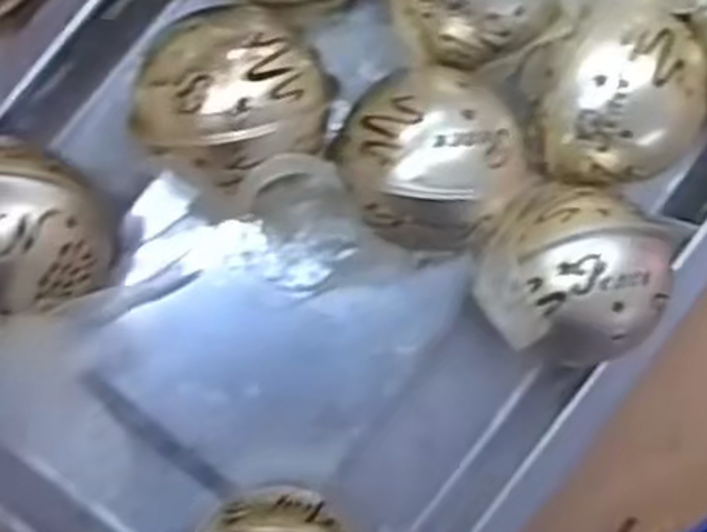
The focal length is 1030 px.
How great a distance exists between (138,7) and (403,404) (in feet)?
0.493

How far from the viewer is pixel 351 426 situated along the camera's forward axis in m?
0.334

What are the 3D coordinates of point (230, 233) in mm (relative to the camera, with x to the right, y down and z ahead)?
(-39, -10, 329)

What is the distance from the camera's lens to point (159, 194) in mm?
331

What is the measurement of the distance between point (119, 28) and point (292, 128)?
0.076 meters

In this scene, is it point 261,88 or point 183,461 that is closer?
point 261,88

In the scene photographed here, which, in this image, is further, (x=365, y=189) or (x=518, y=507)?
(x=518, y=507)

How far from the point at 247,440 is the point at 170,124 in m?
0.107

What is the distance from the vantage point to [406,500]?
1.089 ft

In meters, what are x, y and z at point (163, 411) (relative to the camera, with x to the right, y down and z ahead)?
(-0.060, 0.046, 0.331)

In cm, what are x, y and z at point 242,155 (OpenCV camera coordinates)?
(-3.0, -3.0, 28.1)

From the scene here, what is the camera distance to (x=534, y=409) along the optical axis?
33.5 cm

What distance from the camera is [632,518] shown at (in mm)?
344

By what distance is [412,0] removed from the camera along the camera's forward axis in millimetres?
295

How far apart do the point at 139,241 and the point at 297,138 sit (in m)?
0.073

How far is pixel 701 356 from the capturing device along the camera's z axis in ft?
1.134

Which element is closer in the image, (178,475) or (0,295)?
(0,295)

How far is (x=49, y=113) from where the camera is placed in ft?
1.052

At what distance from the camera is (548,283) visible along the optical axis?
0.286 m

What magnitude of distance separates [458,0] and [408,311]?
9.9cm
